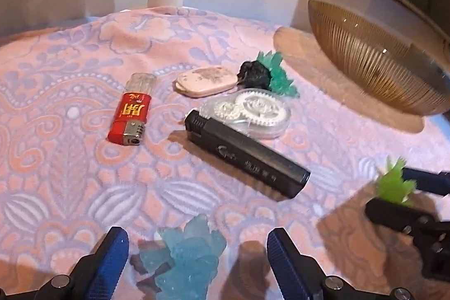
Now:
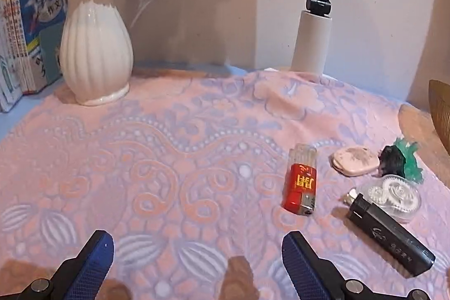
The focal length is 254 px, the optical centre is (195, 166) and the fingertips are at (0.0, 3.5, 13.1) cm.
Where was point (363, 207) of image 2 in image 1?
[199, 124]
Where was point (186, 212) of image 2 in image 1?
[12, 165]
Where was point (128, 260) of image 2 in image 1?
out of view
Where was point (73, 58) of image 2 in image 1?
out of view
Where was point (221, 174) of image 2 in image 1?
[49, 120]
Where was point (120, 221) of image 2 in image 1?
out of view
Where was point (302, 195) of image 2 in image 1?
[127, 124]
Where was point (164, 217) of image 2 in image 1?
out of view
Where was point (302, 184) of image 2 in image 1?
[129, 112]
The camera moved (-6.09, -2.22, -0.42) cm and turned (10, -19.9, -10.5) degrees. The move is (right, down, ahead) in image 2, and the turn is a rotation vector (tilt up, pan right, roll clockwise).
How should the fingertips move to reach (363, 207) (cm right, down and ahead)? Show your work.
Same point in image 1: (199, 124)
Lens distortion: too large to triangulate
Estimated depth ≈ 14.6 cm
Right of the camera ≈ 11.7 cm
Down from the camera ≈ 2.9 cm
From the fingertips = (right, down, depth) - fingertips = (11.7, 2.9, 14.6) - (0.0, 3.5, 13.1) = (11.7, -0.6, 1.5) cm
If I closed now, would that point be between the fingertips? no
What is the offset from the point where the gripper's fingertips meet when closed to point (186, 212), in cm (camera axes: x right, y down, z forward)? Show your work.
Same point in image 1: (12, 165)
Lens distortion: too large to triangulate
Estimated depth ≈ 16.9 cm
Right of the camera = (x - centre x) * depth / focal length = (186 - 195) * 16.9 / 254 = -0.6 cm
Down from the camera = (y - centre y) * depth / focal length = (212 - 166) * 16.9 / 254 = 3.1 cm
From the fingertips = (right, down, depth) - fingertips = (-0.6, 3.1, 16.9) - (0.0, 3.5, 13.1) = (-0.6, -0.4, 3.8) cm
If I closed now, would that point be between the fingertips? no
